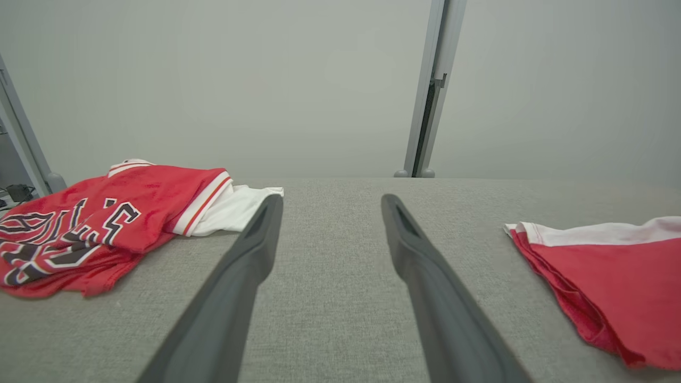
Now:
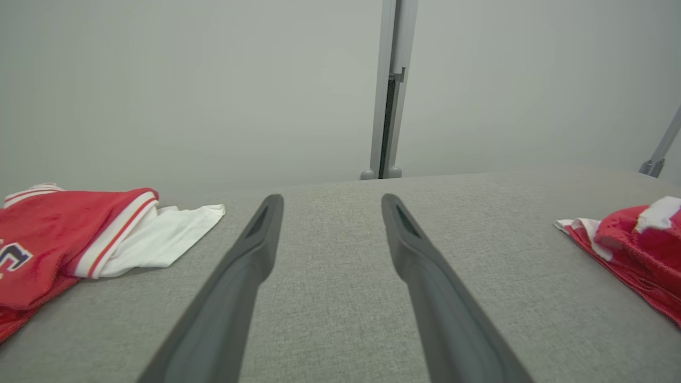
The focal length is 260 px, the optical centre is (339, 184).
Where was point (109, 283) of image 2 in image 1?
[199, 240]
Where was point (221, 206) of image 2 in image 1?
[281, 189]
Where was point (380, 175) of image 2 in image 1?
[412, 176]
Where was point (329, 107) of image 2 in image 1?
[371, 108]
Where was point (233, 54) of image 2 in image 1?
[289, 56]
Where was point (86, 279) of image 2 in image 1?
[181, 235]
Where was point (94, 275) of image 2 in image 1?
[188, 234]
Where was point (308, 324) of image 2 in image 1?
[363, 284]
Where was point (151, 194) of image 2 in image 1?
[227, 174]
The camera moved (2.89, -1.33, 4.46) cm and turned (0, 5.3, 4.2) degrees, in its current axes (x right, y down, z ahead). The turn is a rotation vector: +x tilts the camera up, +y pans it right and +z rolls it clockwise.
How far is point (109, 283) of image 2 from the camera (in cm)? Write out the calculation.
Same point in image 1: (199, 240)
Lens distortion: too large to triangulate
Depth by eye ≈ 21.8 cm
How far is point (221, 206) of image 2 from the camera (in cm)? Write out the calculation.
Same point in image 1: (281, 189)
Lens distortion: small
With the camera's turn undone = (281, 189) rotated by (0, -5.3, -4.2) degrees = (256, 194)
Shift in x = 256 - 221 = 35 px
Pixels from centre = 256 - 339 = -83 px
Depth = (focal length · move right - pixels from centre · move ahead) / shift = (260 · 2.89 - (-83) · 4.46) / 35 = (751.4 - (-370.18)) / 35 = 1121.58 / 35 = 32.0 cm
